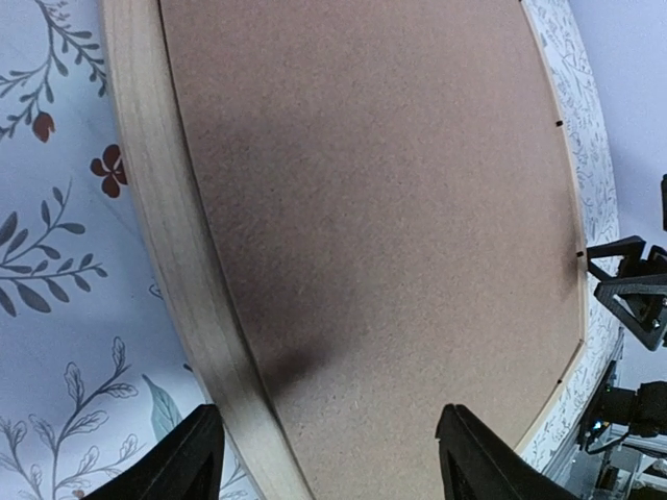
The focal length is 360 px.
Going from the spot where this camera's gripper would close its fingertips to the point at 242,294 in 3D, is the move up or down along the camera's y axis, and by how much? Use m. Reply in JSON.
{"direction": "up", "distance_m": 0.037}

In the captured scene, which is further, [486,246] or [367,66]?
[486,246]

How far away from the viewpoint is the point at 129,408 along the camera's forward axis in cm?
10.2

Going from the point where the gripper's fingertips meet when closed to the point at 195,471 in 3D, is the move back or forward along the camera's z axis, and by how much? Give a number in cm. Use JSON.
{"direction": "back", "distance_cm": 2.2}

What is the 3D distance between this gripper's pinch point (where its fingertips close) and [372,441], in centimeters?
5.3

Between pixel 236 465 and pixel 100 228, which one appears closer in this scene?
pixel 100 228

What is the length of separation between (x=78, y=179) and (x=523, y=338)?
256 mm

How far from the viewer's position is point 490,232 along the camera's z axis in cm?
18.5

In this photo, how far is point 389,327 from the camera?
0.14m

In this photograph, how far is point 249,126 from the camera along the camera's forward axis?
0.11 metres

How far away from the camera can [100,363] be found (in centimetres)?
9.8

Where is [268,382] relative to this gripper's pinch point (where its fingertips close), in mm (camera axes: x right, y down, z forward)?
(-21, -7, 16)

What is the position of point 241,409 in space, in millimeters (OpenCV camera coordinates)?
(-28, 52, 101)

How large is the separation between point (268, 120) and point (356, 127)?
0.125ft

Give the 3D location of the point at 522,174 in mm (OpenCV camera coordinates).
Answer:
(130, -48, 213)

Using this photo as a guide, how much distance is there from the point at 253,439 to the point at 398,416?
69 millimetres

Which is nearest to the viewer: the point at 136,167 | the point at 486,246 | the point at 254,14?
the point at 136,167

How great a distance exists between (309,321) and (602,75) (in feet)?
2.38

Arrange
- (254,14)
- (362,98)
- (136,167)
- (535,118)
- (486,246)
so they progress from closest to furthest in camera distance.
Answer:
(136,167) → (254,14) → (362,98) → (486,246) → (535,118)

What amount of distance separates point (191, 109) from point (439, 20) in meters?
0.16

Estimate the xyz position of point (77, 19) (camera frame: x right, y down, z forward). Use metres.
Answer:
(-0.093, -0.083, 0.089)

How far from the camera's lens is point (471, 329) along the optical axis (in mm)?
172

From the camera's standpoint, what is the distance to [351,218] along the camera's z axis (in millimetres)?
131

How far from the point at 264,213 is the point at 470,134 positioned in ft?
0.42

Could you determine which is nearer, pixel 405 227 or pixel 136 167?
pixel 136 167

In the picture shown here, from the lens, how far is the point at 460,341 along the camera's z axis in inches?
6.57

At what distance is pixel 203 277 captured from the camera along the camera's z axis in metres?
0.10
